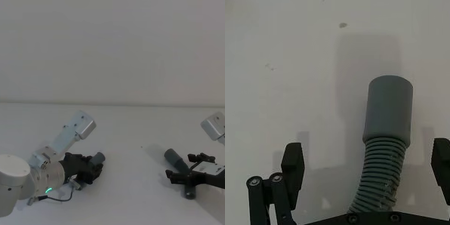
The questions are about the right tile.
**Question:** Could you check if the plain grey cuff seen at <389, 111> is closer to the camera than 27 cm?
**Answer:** Yep.

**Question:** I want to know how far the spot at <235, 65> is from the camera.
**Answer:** 19.9 cm.

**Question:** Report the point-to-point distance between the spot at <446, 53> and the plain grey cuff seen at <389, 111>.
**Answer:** 7.0 cm.

